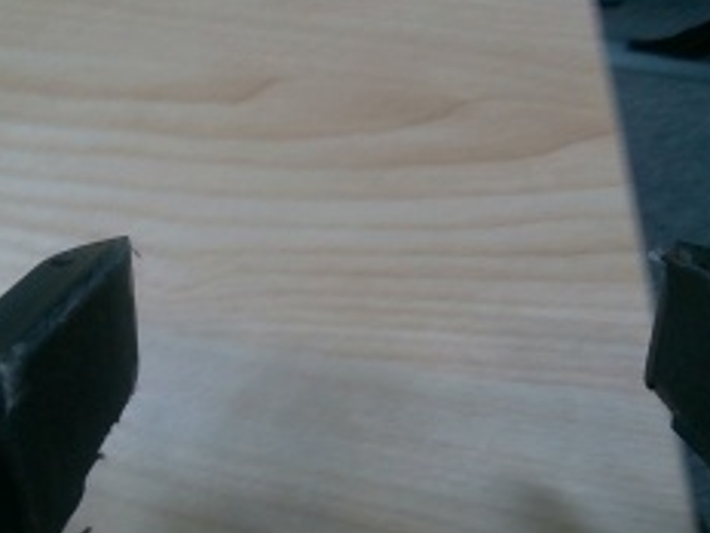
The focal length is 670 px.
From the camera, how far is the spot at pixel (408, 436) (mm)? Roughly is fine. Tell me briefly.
The spot at pixel (408, 436) sits about 123 millimetres away.

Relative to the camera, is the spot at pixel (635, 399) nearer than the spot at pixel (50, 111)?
yes

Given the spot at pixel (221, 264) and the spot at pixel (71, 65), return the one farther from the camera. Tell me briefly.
The spot at pixel (71, 65) is the more distant one.

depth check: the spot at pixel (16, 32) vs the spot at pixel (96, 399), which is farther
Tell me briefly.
The spot at pixel (16, 32) is further away.

